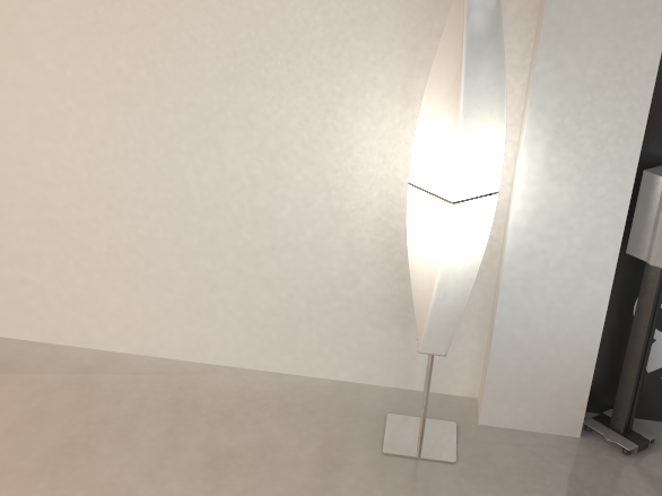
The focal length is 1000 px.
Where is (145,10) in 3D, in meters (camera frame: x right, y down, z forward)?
(-0.70, -0.89, 3.77)

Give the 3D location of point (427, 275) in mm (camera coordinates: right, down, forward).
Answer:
(341, 97, 3578)

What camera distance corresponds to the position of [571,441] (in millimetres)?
4017

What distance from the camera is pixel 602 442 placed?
4.03 m

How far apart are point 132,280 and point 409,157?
50.9 inches

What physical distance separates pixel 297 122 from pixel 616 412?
66.8 inches

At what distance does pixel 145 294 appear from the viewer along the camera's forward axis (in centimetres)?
425

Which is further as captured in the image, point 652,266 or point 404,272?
point 404,272

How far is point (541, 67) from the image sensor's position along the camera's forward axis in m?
3.48

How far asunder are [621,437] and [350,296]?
1.20 meters

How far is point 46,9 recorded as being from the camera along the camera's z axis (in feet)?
12.5

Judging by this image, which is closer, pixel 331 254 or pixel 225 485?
pixel 225 485

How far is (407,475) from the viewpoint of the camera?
12.2 feet

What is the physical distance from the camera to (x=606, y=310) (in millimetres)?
3812

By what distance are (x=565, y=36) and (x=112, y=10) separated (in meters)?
1.66

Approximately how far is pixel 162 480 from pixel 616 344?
74.0 inches

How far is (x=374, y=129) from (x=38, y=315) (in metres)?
1.71

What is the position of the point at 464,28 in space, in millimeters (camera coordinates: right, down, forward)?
(422, -694, 3221)

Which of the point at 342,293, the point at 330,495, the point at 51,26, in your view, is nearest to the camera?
the point at 330,495

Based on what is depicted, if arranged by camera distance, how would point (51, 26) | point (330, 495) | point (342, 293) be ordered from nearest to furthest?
point (330, 495), point (51, 26), point (342, 293)

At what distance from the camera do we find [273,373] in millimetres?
4318

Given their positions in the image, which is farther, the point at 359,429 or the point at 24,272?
the point at 24,272

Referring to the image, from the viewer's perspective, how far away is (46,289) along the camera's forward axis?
430 cm
